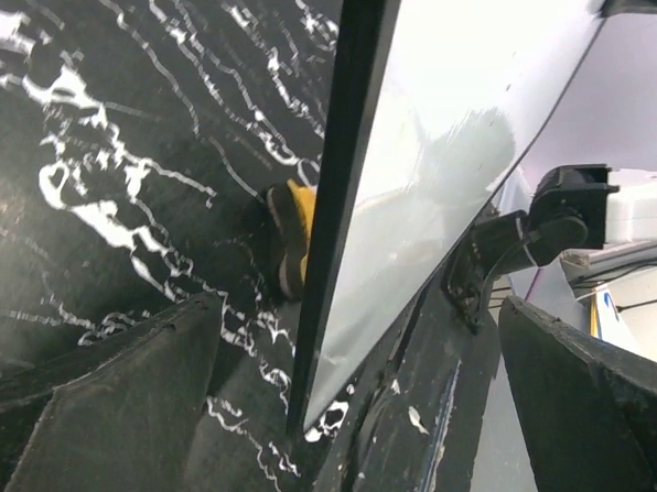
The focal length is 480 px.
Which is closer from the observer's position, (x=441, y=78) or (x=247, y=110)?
(x=441, y=78)

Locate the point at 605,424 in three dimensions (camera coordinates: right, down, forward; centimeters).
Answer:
(4.8, 3.1, 7.9)

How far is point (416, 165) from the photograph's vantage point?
107 millimetres

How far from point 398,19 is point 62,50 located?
0.790ft

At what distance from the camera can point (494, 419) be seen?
0.445 m

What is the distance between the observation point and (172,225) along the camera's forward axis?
0.259 m

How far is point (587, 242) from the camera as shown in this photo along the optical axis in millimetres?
430

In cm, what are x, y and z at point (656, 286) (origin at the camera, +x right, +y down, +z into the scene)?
(219.6, 27.3, 300.5)

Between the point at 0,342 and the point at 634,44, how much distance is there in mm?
723

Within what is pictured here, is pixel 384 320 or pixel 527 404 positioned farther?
pixel 384 320

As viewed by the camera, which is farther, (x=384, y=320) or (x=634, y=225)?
(x=634, y=225)

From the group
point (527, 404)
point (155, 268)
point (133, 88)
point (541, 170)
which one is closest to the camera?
point (527, 404)

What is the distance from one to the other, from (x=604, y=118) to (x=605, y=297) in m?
0.351

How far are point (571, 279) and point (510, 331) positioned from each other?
28.85 inches

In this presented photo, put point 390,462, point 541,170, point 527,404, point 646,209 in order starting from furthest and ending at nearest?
point 541,170 → point 646,209 → point 390,462 → point 527,404

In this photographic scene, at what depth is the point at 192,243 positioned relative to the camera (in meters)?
0.264

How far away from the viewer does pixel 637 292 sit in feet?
10.074

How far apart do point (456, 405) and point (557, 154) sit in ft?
1.578

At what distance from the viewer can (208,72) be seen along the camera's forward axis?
31.3cm

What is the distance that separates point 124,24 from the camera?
27.5 cm

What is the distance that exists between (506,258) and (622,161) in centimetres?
34.9

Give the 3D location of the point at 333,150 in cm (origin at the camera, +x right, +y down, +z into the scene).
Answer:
(0.1, -1.5, 7.3)

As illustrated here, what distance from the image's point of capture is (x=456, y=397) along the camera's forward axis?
0.410 metres
